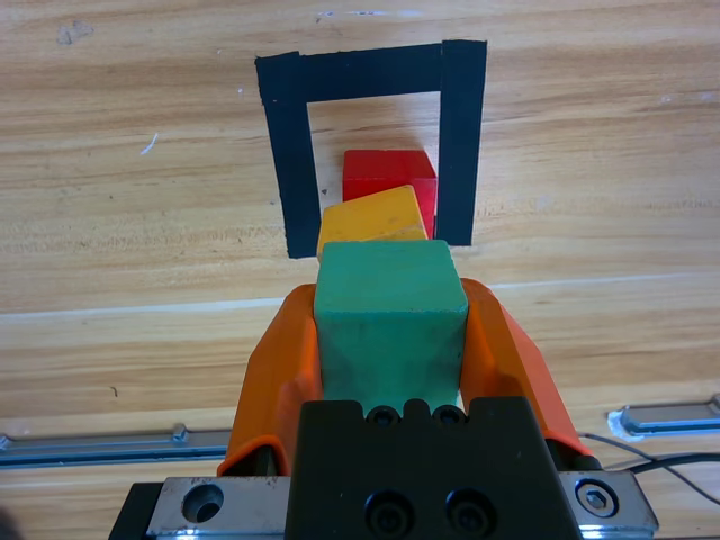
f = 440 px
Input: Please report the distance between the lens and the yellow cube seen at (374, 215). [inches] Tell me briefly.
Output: Roughly 6.5 inches from the viewpoint.
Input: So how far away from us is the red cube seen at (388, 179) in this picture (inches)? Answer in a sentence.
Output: Its depth is about 7.2 inches.
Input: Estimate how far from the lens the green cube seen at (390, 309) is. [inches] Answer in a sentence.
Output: That's 4.6 inches.
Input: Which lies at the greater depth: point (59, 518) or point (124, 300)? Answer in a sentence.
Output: My answer is point (59, 518).
